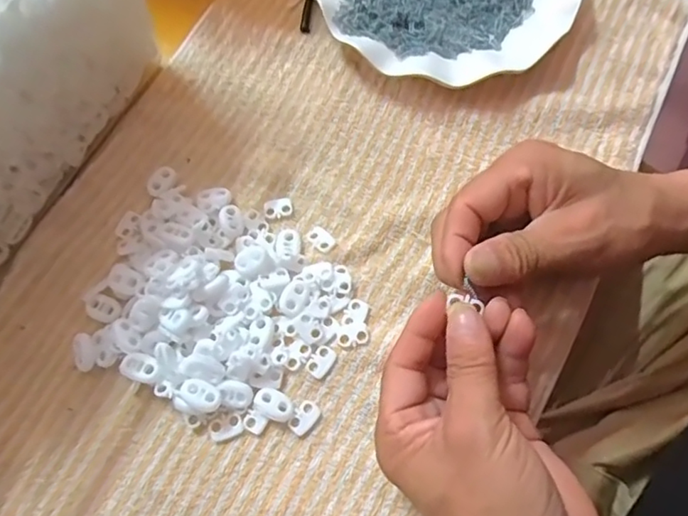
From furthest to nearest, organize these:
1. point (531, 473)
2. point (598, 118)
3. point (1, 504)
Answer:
point (598, 118)
point (1, 504)
point (531, 473)

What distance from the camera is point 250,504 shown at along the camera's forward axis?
28.8cm

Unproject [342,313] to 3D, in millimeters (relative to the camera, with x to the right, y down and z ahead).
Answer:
(-1, 33, 323)

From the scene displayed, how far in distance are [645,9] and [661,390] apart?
27.2 centimetres

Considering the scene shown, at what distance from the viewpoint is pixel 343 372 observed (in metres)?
0.312

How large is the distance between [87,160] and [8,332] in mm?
120

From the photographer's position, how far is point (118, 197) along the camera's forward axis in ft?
1.160

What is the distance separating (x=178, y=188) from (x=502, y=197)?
20.3cm

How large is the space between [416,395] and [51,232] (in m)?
0.248

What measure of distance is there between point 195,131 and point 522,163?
22.1 centimetres

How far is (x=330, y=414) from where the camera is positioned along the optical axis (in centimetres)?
30.4

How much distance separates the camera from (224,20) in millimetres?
405

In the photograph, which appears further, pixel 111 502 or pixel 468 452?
pixel 111 502

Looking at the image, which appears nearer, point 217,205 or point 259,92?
point 217,205

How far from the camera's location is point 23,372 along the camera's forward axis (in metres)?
0.315

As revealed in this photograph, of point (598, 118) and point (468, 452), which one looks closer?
point (468, 452)

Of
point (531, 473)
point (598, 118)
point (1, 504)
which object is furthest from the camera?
point (598, 118)

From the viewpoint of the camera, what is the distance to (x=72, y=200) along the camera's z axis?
1.152ft

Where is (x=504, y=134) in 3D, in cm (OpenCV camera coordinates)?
(10.8, -8.3, 36.3)

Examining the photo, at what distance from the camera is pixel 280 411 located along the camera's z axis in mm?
297

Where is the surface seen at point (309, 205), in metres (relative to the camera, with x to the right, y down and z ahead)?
(-0.022, -0.034, 0.351)

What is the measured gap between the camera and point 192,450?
11.84 inches

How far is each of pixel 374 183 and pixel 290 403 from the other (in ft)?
0.488
